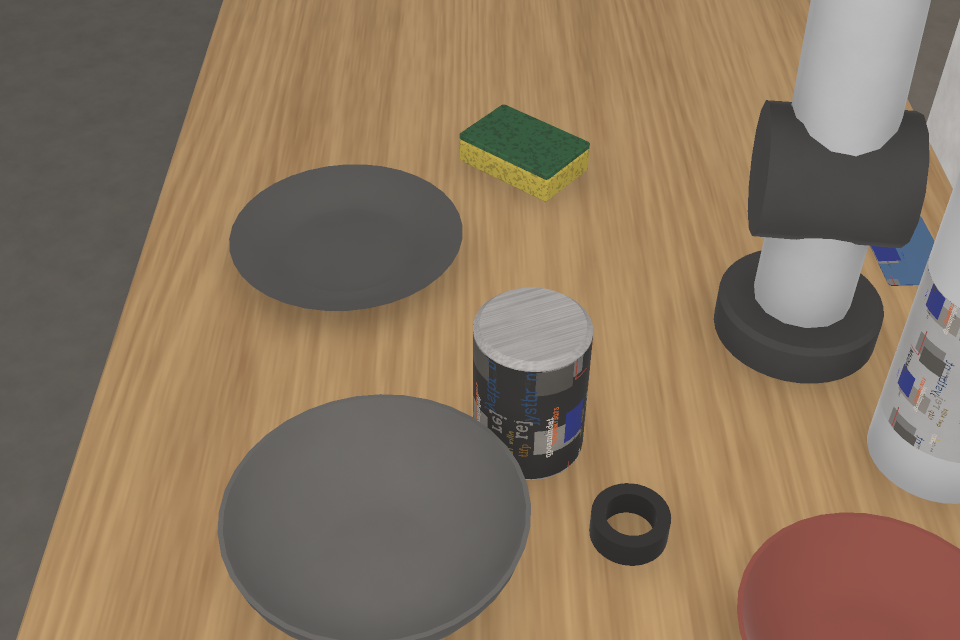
Of the plate near (x=346, y=237) and point (x=957, y=591), the camera is closer to point (x=957, y=591).
The distance from the camera to the can near (x=533, y=376) is 688 millimeters.
From the camera's viewpoint, the farther of point (x=954, y=164) and the bowl near (x=374, y=520) is point (x=954, y=164).
The depth of point (x=623, y=281) is 904 millimeters.
